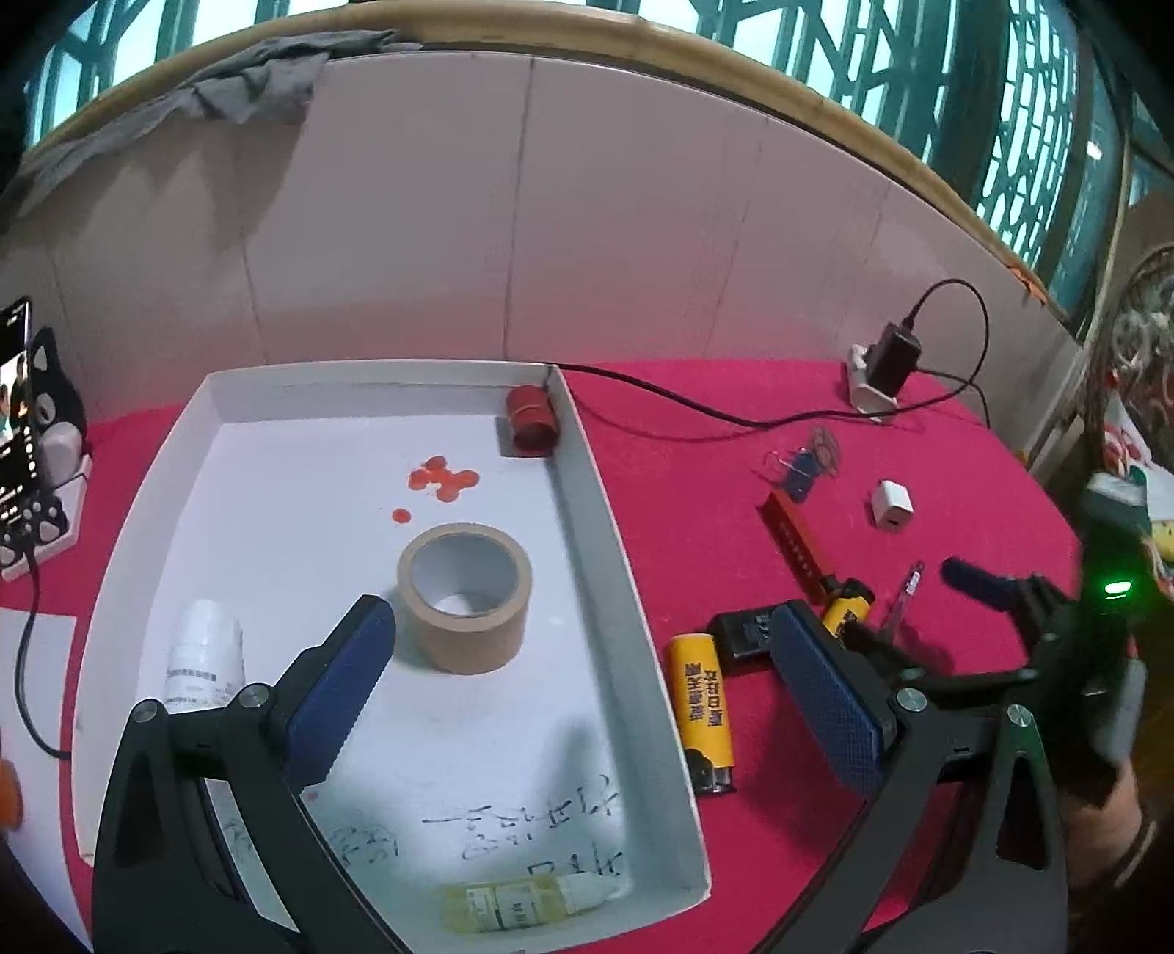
> Of the two objects the tape roll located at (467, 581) and the small red cylinder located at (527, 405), which is shorter lengthwise in real life? Format: JSON
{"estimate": "small red cylinder"}
> The white tray located at (544, 763) stays put while the small red cylinder is moved to it. Is that move closer to the camera or farther from the camera? Format: JSON
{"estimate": "closer"}
> the move from the tape roll located at (467, 581) to the white tray located at (544, 763) in camera left/right, up/down, forward/back? [meters] Use signs: + is right and up and forward. Format: JSON
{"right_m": 0.037, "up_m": -0.068, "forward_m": -0.042}
> With respect to the picture, does the small red cylinder head down or up to reach the white tray located at (544, 763)? Format: JSON
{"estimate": "down"}
